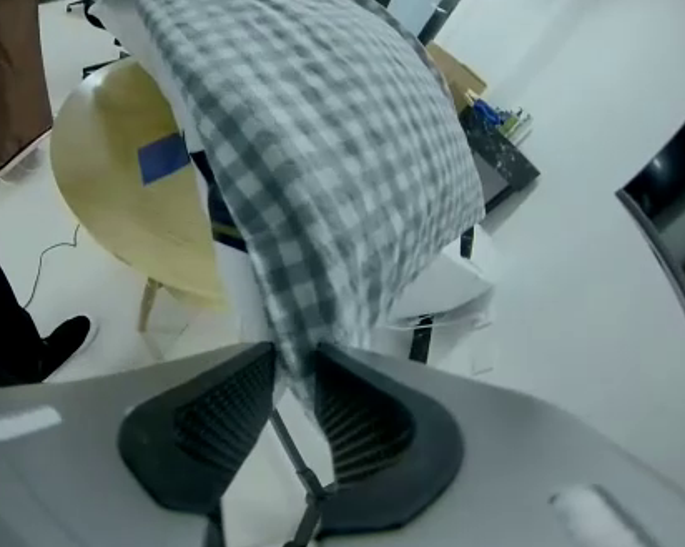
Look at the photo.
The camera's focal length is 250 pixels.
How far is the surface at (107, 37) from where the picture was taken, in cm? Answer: Roughly 94.5 centimeters from the viewpoint.
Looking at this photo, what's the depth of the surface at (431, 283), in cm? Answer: I'd say 100.1 centimeters.
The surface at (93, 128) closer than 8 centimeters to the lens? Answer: No.
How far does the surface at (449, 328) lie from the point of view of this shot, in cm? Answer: About 114.8 centimeters.
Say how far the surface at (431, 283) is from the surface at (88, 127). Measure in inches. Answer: About 42.4 inches apart.
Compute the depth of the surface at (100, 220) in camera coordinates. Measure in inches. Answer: Estimated at 6.7 inches.
